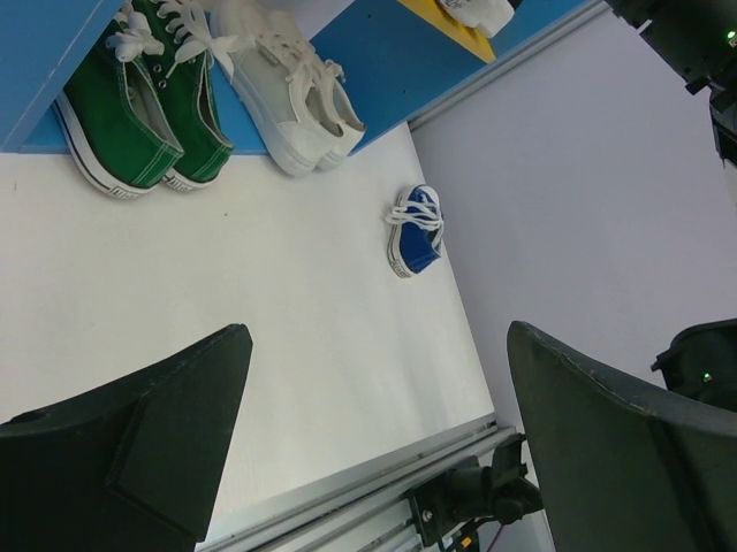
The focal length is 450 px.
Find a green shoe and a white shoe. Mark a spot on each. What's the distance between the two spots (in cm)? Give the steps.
Green shoe: pixel (180, 71), depth ≈ 41.6 cm
White shoe: pixel (274, 75), depth ≈ 54.3 cm
Difference across the image ≈ 8.0 cm
Depth difference = 54.3 - 41.6 = 12.7 cm
Total distance = √(difference across the image² + depth difference²) = √(8.0² + 12.7²) = 15.0 cm
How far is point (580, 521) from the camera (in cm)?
9.5
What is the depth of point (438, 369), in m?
0.745
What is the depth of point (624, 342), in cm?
79.9
